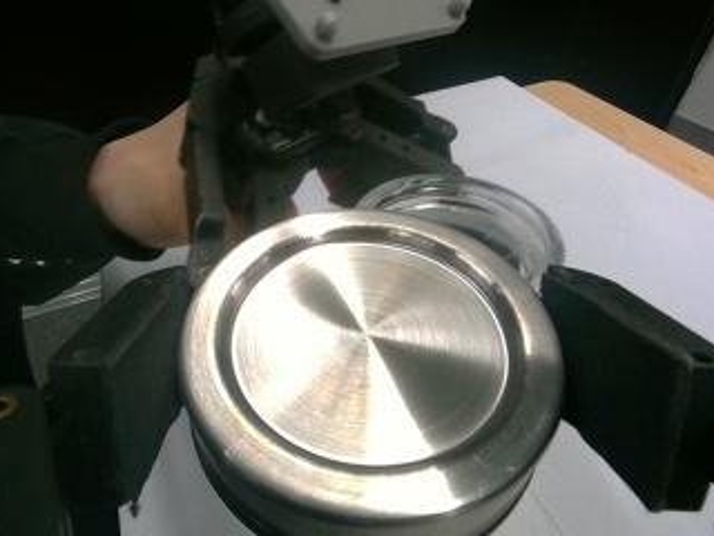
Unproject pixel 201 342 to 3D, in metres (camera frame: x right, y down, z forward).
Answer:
(-0.026, 0.013, 0.080)

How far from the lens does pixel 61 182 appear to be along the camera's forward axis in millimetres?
220

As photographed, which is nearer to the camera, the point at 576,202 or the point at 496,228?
the point at 496,228

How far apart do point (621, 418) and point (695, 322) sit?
31.8 cm

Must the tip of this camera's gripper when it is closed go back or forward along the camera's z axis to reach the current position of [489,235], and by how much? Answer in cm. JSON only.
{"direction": "forward", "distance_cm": 6.2}

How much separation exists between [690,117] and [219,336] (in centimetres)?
224.9

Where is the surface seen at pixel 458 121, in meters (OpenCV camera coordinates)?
(0.108, -0.158, 0.532)

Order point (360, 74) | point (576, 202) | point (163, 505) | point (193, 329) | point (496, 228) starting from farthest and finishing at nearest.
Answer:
point (576, 202), point (163, 505), point (496, 228), point (360, 74), point (193, 329)

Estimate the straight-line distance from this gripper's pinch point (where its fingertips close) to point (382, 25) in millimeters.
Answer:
75

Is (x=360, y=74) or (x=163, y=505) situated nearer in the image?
(x=360, y=74)

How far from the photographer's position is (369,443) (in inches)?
2.92

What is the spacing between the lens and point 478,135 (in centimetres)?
51.5

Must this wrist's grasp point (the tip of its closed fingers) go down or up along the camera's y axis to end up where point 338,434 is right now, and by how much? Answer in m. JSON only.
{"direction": "down", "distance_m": 0.019}

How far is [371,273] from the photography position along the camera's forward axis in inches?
3.69

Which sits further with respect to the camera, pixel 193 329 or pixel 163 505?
pixel 163 505

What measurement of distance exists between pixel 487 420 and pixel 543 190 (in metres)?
0.406

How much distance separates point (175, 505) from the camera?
0.244 m

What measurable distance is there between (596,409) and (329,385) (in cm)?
4.6

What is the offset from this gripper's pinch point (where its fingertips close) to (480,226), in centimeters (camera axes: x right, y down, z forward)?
(4.3, -2.1, 6.4)

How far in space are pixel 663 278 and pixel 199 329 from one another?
0.380 metres

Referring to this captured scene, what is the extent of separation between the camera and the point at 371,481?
7.0 centimetres

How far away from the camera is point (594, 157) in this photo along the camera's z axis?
48.7 centimetres

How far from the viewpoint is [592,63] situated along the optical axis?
1342mm

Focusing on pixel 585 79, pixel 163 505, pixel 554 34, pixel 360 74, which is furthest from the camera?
pixel 585 79

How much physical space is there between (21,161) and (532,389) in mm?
251

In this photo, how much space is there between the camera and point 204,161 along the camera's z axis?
150mm

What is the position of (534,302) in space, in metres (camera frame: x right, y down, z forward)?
(0.033, 0.006, 0.093)
